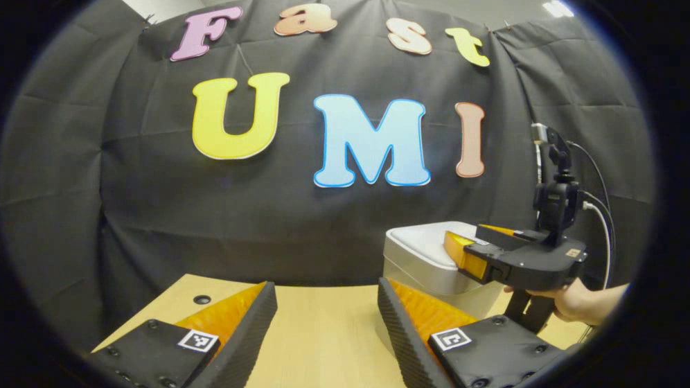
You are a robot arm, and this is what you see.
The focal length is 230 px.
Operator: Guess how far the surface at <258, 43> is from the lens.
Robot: 25.2 in.
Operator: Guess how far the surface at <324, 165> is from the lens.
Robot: 27.4 in.
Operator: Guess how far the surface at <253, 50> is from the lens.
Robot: 25.2 in.
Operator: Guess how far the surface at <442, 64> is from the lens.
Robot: 30.9 in.
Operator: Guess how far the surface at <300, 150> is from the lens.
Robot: 27.3 in.
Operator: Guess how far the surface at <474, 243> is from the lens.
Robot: 10.7 in.
